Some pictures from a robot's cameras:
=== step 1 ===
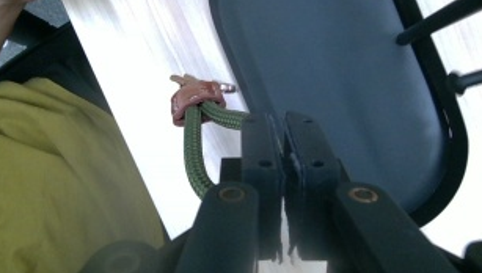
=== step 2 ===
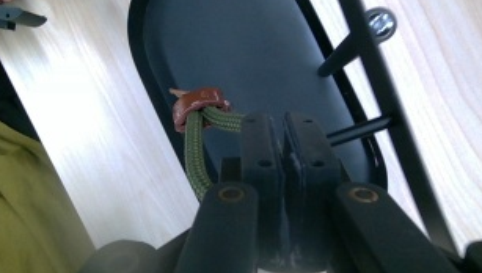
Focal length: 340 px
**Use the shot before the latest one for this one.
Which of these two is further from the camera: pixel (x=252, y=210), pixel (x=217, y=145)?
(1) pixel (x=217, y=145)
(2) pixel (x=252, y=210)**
(1)

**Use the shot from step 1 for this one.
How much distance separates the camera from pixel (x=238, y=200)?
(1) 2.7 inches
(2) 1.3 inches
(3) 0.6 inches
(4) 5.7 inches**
(1)

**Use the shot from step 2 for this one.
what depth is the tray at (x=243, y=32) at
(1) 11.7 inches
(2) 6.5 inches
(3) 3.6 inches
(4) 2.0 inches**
(1)

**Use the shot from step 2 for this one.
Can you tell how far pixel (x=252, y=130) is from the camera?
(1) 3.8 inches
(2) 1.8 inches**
(1)

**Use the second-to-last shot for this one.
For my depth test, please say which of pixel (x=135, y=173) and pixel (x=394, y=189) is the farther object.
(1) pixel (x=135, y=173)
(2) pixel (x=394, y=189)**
(1)

